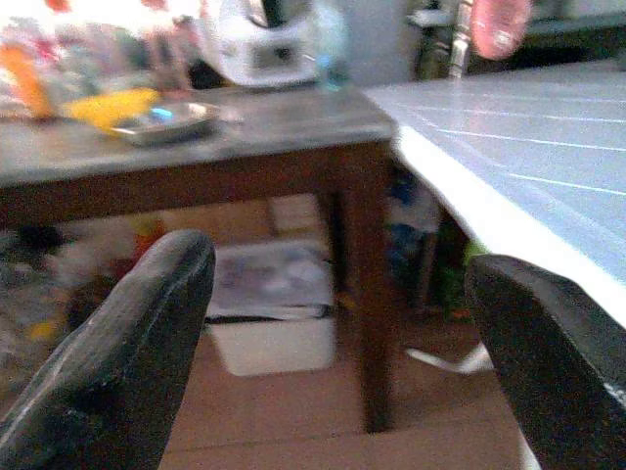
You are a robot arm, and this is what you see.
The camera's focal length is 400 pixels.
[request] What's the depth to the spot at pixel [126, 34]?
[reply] The camera is 0.977 meters from the spot at pixel [126, 34].
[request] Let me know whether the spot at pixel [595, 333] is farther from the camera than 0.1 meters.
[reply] No.
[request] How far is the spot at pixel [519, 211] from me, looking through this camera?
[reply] It's 0.296 meters away.
